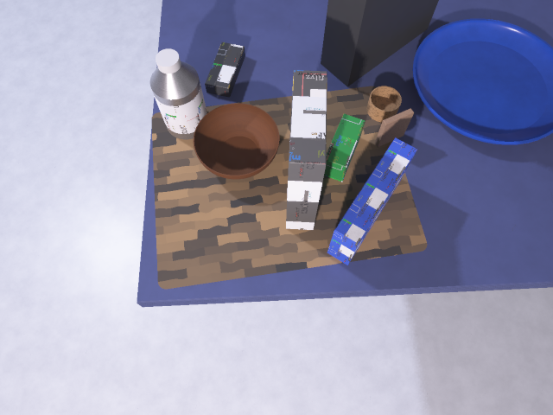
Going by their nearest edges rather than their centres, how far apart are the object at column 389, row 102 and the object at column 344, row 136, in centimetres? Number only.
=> 4.0
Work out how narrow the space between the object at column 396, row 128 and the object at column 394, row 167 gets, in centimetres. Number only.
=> 3.8
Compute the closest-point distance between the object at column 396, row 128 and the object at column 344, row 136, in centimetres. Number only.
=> 2.3
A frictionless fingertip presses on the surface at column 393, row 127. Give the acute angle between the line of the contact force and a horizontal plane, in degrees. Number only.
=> 0
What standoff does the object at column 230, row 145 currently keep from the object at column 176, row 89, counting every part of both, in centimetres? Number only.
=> 0.6
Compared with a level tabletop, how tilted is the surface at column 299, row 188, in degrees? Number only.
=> 90
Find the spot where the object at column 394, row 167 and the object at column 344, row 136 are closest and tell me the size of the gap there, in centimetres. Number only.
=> 3.7
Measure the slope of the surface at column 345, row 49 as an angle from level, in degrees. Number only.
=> 90
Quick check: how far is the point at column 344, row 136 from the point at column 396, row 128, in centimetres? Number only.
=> 8.0
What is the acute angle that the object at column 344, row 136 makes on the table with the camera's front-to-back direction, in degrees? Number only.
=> 23
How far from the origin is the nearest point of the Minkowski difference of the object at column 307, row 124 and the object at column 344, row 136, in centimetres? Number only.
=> 1.0
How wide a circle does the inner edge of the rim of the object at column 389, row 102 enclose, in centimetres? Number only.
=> 4.5
